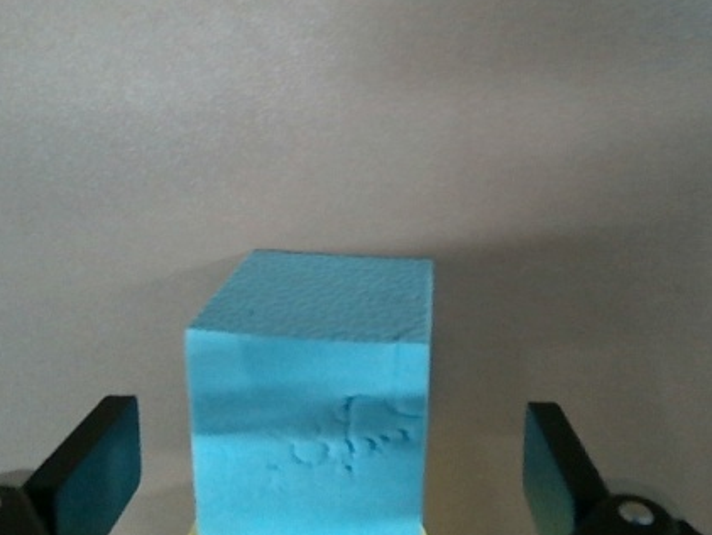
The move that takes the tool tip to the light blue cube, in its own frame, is 4 millimeters left, 4 millimeters up and 3 millimeters back.
